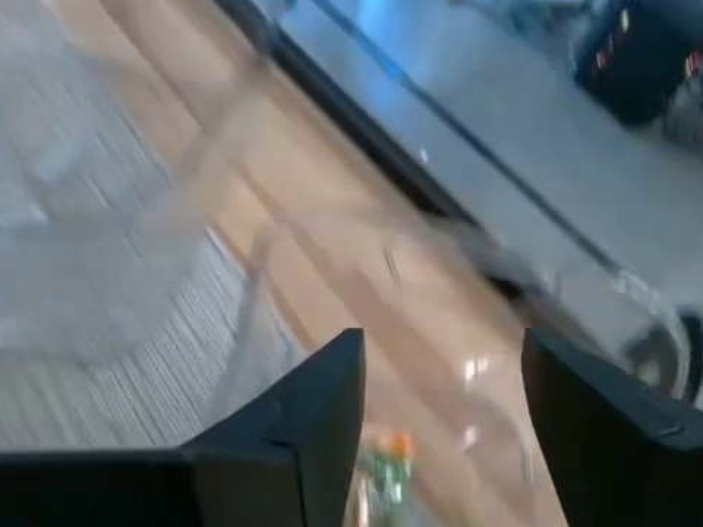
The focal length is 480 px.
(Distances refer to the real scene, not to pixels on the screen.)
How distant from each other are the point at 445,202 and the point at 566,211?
1625 millimetres

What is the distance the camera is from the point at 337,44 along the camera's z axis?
2164 mm

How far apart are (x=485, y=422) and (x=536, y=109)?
2266mm

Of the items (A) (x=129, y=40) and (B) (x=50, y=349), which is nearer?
(B) (x=50, y=349)

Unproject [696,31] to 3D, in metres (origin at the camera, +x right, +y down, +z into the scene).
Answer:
(1.545, -1.043, 1.976)

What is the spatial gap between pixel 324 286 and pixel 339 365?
0.206m

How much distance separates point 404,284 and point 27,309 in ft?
0.654

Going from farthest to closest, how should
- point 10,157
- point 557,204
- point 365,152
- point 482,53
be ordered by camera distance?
point 482,53, point 557,204, point 365,152, point 10,157

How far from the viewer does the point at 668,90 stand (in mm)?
2131

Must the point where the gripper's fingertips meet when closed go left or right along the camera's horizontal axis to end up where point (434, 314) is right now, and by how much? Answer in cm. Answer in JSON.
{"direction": "right", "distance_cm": 3.1}

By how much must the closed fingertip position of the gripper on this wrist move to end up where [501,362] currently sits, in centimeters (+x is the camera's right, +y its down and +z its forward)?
(7.0, 4.1, 17.4)

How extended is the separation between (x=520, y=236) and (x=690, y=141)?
4.733ft

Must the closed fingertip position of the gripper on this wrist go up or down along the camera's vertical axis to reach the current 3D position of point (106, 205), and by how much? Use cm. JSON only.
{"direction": "up", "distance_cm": 5.2}

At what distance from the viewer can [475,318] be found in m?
0.298

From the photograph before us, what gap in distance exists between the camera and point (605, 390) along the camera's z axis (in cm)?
6.8

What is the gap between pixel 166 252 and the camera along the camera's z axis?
0.280 m

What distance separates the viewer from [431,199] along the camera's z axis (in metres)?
0.339

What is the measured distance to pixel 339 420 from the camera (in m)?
0.078

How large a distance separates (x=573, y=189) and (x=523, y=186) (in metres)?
0.240

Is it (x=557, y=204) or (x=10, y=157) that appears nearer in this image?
(x=10, y=157)

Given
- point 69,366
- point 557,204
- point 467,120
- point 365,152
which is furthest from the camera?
point 467,120

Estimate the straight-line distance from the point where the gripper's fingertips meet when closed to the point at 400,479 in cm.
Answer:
13.4

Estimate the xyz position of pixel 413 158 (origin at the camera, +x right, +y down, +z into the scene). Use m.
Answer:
(0.047, -0.079, 0.355)

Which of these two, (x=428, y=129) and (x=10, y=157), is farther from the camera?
(x=428, y=129)

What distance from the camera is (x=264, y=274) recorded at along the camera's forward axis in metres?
0.286

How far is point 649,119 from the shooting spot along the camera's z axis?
7.427 feet

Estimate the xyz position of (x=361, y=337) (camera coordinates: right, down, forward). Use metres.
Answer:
(0.002, 0.015, 0.100)
